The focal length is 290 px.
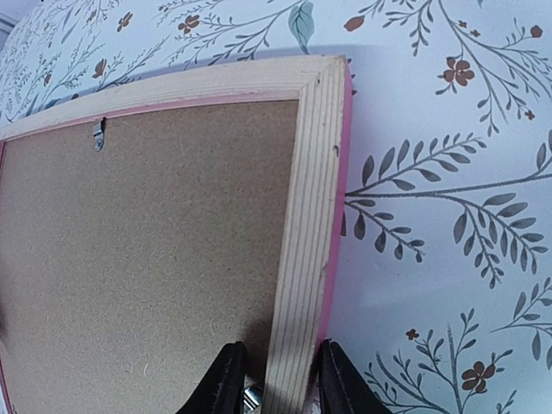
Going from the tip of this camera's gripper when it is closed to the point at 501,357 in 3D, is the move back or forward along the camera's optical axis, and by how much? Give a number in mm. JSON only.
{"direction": "back", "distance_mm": 19}

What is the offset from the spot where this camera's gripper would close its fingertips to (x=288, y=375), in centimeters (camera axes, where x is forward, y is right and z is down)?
(-0.9, 0.2, 0.3)

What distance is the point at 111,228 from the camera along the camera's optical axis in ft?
0.419

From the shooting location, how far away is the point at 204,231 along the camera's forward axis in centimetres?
11.0

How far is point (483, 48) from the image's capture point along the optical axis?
0.086 m

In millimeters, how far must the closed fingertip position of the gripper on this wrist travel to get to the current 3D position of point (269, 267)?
32

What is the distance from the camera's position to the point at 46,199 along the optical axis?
0.156 m

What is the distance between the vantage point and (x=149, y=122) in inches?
5.02

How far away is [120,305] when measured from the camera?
121 mm

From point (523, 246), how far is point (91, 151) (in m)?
0.206

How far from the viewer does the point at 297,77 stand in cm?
9.7

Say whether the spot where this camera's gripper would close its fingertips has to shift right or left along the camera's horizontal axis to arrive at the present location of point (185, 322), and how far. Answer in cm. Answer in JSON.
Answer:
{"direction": "left", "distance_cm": 3.8}

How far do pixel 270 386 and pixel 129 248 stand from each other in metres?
0.085

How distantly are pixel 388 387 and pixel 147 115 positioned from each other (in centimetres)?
15.7

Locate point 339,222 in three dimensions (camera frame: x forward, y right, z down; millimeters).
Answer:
(96, 20, 5)

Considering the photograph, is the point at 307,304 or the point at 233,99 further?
the point at 233,99

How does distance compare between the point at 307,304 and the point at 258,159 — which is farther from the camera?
the point at 258,159

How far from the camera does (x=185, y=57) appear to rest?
0.445ft

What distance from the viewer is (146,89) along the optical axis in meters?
0.122

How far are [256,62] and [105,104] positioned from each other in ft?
0.293

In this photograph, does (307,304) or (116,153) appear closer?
(307,304)

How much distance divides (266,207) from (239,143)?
0.090 feet

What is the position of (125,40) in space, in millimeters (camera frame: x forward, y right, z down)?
(160, -103, -113)

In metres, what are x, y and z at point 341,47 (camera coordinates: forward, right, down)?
(0.107, 0.026, -0.065)

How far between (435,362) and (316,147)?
0.086m
